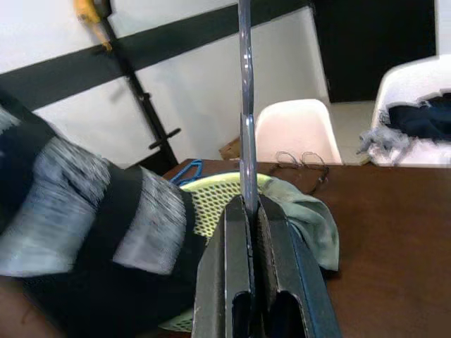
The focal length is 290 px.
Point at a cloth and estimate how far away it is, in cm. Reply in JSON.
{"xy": [307, 214], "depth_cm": 36.3}
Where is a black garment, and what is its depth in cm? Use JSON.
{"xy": [426, 120], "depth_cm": 75.0}
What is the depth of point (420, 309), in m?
0.298
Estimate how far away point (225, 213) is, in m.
0.093
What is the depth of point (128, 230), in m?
0.271
